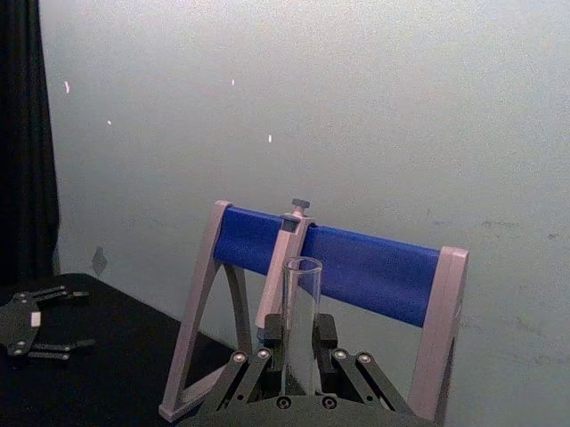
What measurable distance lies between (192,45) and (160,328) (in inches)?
19.95

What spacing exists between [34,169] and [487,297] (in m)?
1.003

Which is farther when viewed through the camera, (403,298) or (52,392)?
(52,392)

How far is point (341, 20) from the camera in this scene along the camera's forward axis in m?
0.441

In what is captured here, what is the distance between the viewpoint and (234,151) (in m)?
0.565

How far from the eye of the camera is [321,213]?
487 mm

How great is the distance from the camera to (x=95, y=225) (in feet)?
2.733

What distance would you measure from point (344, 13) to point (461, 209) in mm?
281

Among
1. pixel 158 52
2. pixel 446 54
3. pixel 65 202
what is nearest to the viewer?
pixel 446 54

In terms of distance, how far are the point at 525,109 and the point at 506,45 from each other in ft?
0.221

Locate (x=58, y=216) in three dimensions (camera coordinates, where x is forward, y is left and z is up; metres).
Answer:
(0.926, 0.598, -0.008)

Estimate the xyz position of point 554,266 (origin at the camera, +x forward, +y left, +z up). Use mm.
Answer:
(347, -271, -53)

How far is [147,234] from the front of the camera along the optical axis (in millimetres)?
723

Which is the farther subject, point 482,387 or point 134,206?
point 134,206

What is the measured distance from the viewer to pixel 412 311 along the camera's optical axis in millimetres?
304

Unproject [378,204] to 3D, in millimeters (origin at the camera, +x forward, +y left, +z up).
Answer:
(440, -120, 12)

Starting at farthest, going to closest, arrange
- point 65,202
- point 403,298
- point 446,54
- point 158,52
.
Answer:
point 65,202
point 158,52
point 446,54
point 403,298

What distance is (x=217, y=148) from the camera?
586mm

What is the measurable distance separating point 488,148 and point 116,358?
0.592 meters

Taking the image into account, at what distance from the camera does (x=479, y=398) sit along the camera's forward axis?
39.5 centimetres

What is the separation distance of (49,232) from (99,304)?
0.344 meters

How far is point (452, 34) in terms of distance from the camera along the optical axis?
0.373 metres
